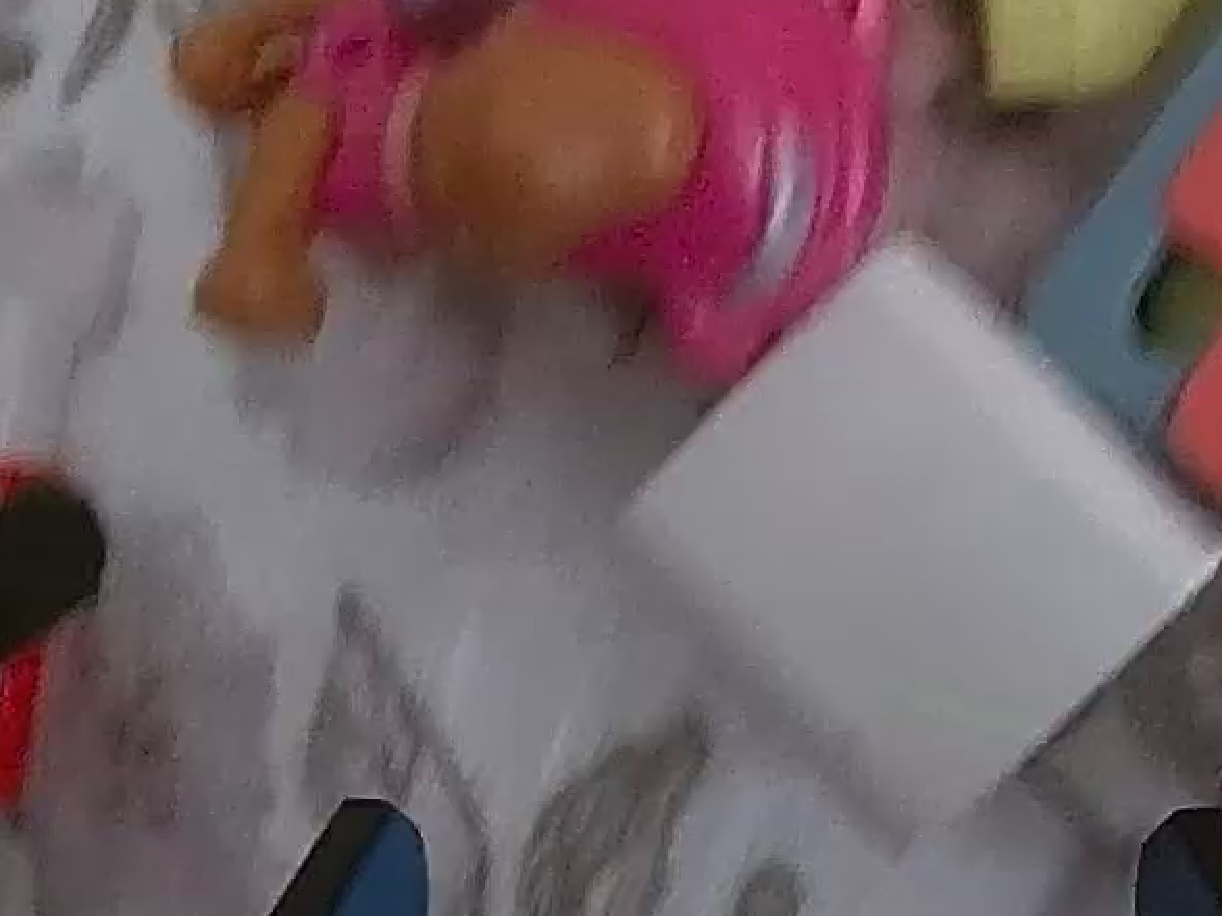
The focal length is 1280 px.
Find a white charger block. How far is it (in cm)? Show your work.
Pixel: (904, 521)
Edge pixels: (756, 371), (1081, 703)
Span in pixels = √((1081 - 756)² + (703 - 371)²) = 465 px
Actual span ≈ 4.2 cm
Distance = focal length · actual span / span in pixels = 1280 · 4.2 / 465 = 11.6 cm
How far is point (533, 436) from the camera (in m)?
0.152
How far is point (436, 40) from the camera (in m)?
0.120
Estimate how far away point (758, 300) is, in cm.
11.0
